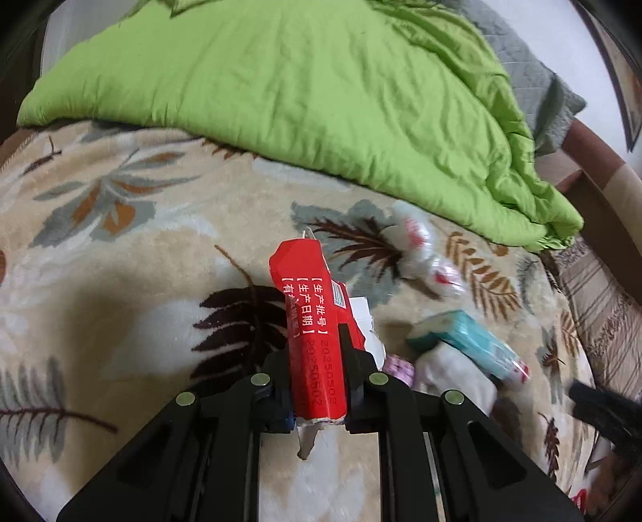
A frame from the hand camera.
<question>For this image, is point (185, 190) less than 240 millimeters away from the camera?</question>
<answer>yep</answer>
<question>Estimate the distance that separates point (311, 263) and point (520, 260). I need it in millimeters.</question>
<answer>525 millimeters</answer>
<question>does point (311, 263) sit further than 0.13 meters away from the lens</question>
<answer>nope</answer>
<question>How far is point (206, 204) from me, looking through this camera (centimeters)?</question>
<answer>18.1 centimeters</answer>
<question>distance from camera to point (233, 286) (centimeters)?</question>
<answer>14.9 centimeters</answer>
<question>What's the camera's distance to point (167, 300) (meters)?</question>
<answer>0.120 meters</answer>
